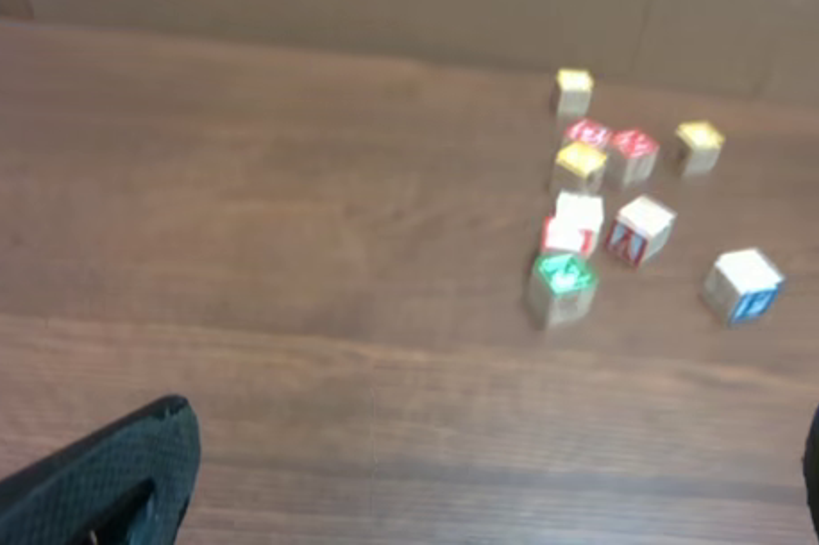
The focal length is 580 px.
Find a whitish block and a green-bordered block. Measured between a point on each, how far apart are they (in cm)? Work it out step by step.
Whitish block: pixel (744, 279), depth: about 36.6 cm
Green-bordered block: pixel (560, 288), depth: about 34.1 cm
Gap across the image: about 11.9 cm
Depth gap = 36.6 - 34.1 = 2.5 cm
Distance = sqrt(gap across the image^2 + depth gap^2) = sqrt(11.9^2 + 2.5^2) = 12.2 cm
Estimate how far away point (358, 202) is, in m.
0.427
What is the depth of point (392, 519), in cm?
26.1
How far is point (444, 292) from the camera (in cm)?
37.0
